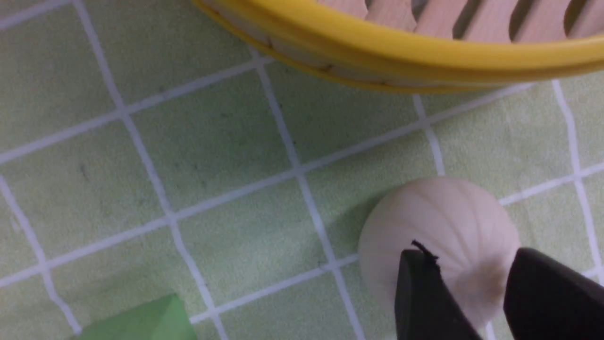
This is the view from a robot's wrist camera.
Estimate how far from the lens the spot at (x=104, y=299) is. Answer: About 0.155 m
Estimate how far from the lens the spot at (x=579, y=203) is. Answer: About 0.160 m
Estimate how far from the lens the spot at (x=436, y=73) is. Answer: About 0.091 m
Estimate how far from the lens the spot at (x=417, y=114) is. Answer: About 0.152 m
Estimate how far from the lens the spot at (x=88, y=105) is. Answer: About 0.145 m
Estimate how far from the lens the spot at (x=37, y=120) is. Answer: About 0.144 m
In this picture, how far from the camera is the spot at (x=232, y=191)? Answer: About 0.152 m
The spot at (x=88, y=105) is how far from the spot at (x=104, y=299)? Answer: About 0.069 m
